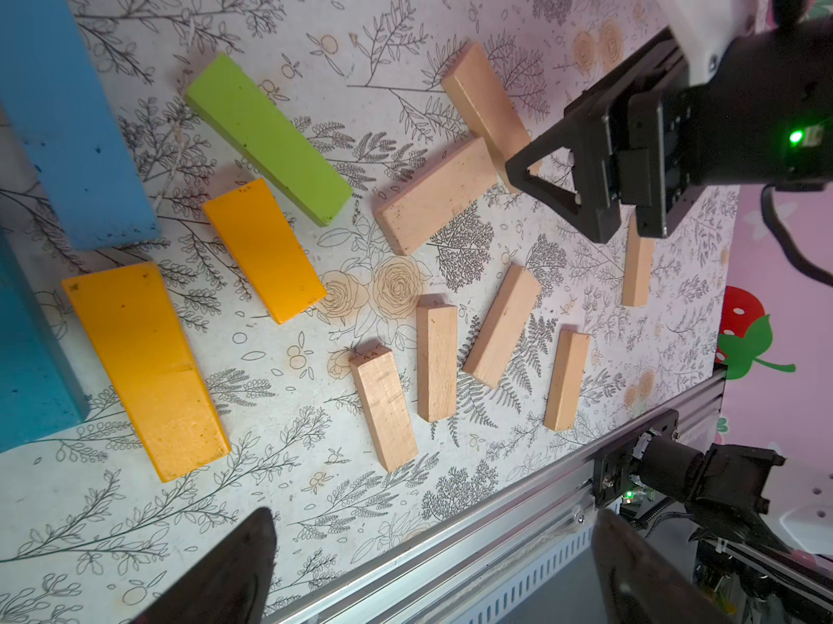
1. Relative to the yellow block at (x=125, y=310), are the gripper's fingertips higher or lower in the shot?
In the shot, the gripper's fingertips appear lower than the yellow block at (x=125, y=310).
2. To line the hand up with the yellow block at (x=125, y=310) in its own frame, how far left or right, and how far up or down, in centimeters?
You'd move 12.7 cm left and 2.9 cm up.
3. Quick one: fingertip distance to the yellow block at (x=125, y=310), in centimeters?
Estimated at 14.6 cm.
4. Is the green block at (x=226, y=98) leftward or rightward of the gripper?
From what I can see, left.
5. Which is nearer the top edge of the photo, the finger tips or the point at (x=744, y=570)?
The finger tips are nearer the top of the photo than the point at (x=744, y=570).
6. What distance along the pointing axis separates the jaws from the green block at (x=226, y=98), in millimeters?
Looks like 115 mm.
